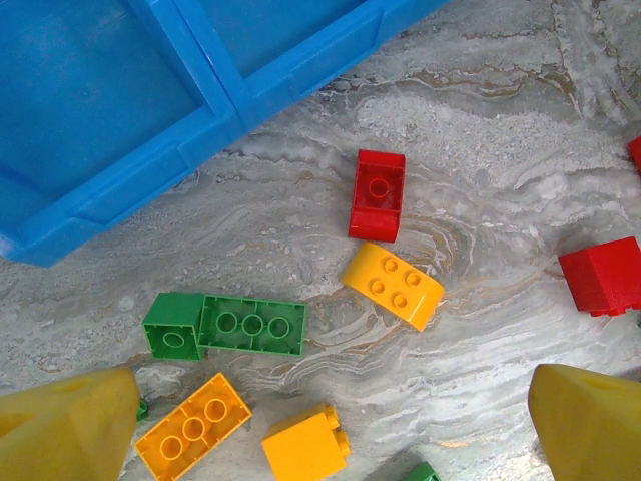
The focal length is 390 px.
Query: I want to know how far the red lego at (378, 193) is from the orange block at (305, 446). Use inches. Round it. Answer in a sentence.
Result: The segment joining the red lego at (378, 193) and the orange block at (305, 446) has a length of 6 inches.
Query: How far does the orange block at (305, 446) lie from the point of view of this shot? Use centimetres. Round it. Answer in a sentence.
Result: From the viewpoint of this photo, the orange block at (305, 446) is 22 centimetres away.
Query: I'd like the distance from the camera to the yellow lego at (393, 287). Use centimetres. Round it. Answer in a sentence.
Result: The yellow lego at (393, 287) is at a depth of 25 centimetres.
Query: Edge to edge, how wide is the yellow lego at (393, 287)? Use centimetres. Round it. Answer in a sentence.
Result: Edge to edge, the yellow lego at (393, 287) spans 3 centimetres.
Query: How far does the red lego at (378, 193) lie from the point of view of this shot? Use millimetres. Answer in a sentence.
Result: From the viewpoint of this photo, the red lego at (378, 193) is 262 millimetres away.
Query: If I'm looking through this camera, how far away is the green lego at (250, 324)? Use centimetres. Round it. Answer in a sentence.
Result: Along the camera's viewing axis, the green lego at (250, 324) is 25 centimetres out.
